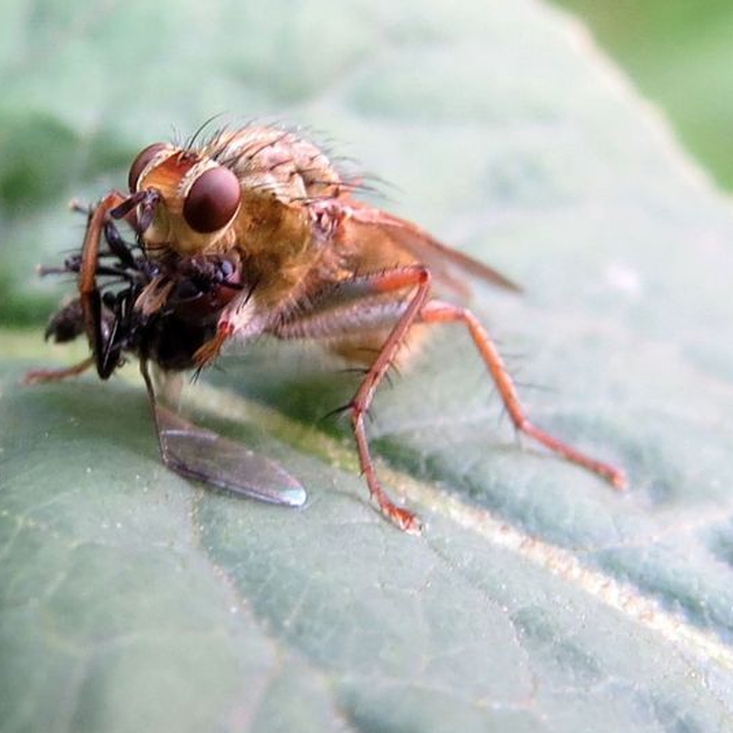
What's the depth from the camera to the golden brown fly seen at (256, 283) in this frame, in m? 0.041 metres
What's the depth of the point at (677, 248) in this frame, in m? 0.046 metres
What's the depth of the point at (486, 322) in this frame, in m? 0.043 metres
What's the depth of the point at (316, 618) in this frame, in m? 0.032 metres
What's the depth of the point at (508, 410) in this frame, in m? 0.041 metres
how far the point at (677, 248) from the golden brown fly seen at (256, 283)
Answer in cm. 1.0 centimetres
